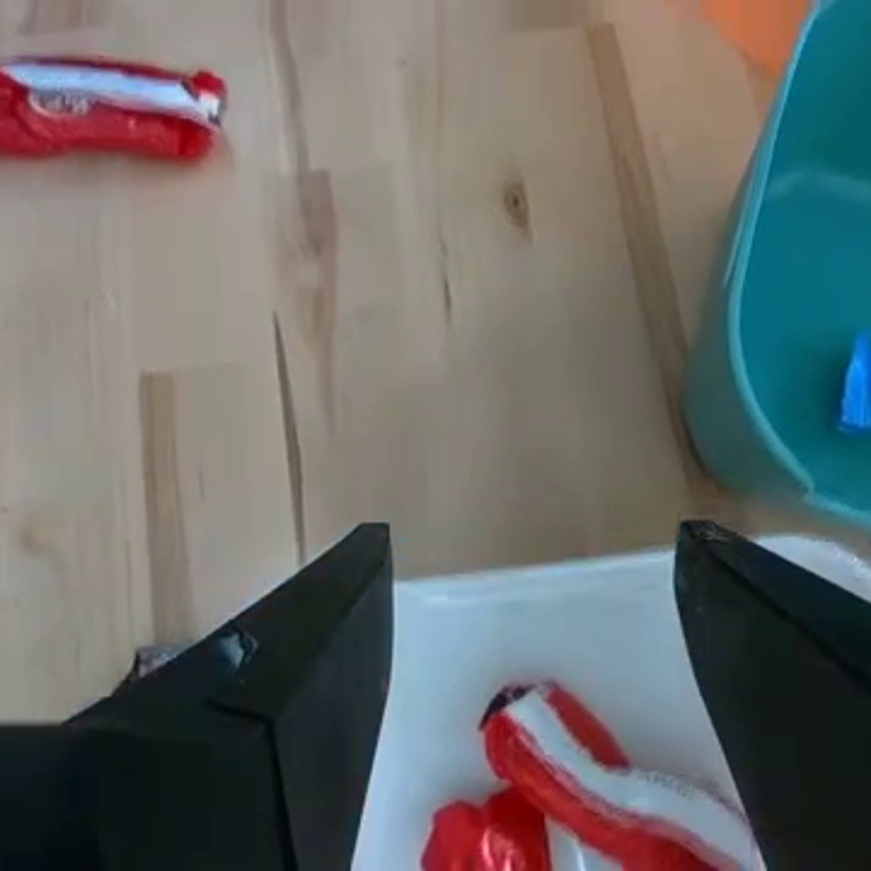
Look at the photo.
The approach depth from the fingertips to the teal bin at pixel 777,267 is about 16.7 centimetres.
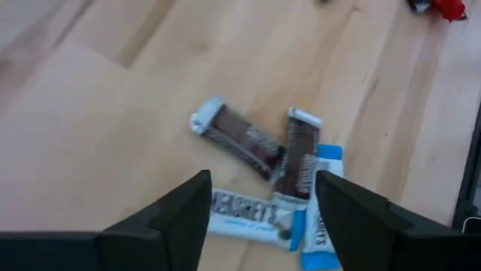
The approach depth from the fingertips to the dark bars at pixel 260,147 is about 6.5 centimetres.
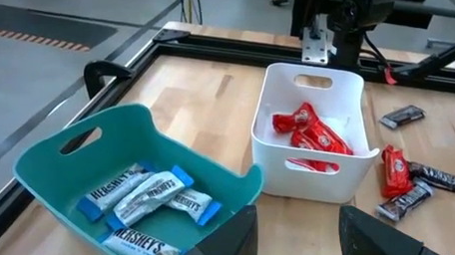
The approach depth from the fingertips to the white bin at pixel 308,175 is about 22.8 centimetres.
